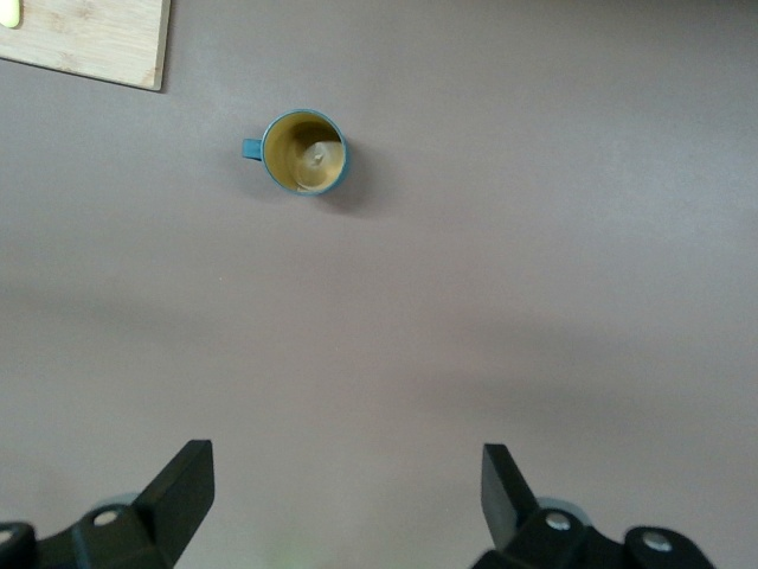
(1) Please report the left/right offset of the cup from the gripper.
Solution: 80 millimetres to the left.
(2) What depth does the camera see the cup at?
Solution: That's 534 millimetres.
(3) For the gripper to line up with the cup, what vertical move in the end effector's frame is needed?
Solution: Move 176 millimetres up.
